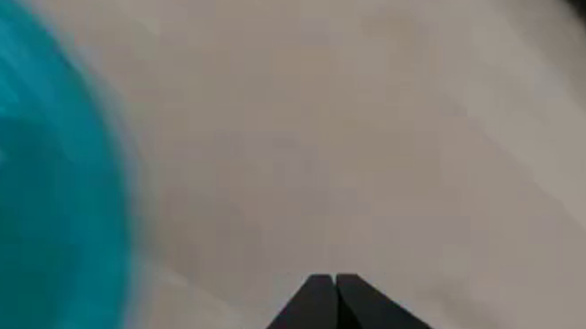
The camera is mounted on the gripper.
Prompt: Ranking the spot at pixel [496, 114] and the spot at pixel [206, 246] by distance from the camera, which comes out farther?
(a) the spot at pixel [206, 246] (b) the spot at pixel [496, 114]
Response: b

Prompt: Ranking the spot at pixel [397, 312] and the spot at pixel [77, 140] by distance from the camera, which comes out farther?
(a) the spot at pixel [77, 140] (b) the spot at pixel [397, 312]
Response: a

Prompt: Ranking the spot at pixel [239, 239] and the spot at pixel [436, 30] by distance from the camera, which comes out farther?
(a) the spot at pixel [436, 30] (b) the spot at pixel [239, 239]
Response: a

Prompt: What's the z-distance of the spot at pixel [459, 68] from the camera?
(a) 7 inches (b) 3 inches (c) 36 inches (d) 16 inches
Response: a

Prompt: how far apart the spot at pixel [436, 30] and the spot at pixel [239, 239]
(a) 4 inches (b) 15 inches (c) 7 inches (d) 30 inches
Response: a

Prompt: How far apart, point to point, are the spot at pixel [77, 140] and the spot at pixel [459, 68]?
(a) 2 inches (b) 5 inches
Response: b

